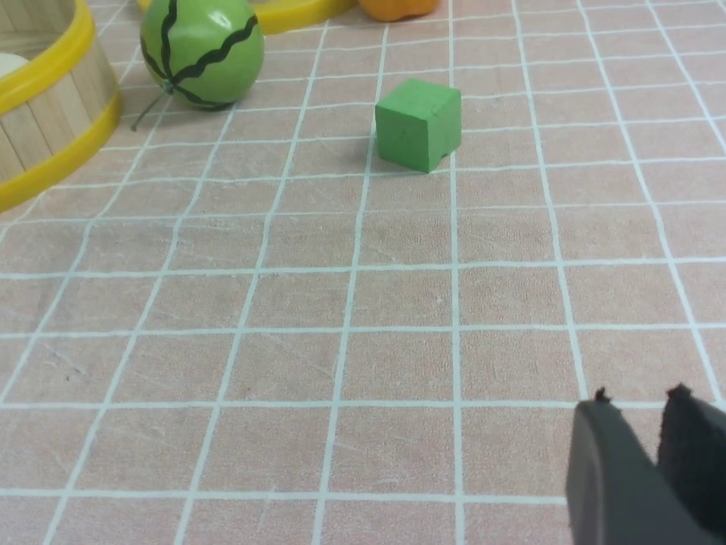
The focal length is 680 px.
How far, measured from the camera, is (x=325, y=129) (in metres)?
0.428

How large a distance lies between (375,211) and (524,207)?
0.076 m

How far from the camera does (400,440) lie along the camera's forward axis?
25.9 cm

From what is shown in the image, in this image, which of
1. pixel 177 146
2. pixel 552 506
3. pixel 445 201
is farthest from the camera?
pixel 177 146

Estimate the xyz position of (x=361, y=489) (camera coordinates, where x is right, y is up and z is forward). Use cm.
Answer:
(-0.1, -7.8, 24.7)

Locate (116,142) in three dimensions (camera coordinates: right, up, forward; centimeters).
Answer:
(-16.1, 8.5, 44.8)

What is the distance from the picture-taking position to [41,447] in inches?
10.98

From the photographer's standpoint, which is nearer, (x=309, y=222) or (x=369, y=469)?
(x=369, y=469)

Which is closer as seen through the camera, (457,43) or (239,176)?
(239,176)

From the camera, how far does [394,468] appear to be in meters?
0.251

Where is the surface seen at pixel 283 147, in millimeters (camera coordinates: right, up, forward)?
(-48, 76, 418)

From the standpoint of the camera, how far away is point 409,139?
38.4 cm

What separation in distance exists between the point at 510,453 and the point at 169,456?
0.131m

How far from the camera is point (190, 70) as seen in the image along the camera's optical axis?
42.1 cm

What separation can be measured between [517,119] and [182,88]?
8.18 inches

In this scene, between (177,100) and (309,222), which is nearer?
(309,222)

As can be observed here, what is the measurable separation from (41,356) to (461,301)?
0.196 meters

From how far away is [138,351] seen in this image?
31.1 centimetres

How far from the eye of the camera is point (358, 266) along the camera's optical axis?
33.4 cm

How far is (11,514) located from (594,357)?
9.22 inches

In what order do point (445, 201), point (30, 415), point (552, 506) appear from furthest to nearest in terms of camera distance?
point (445, 201) → point (30, 415) → point (552, 506)

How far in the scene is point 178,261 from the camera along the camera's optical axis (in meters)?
0.353

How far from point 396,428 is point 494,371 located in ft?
0.155
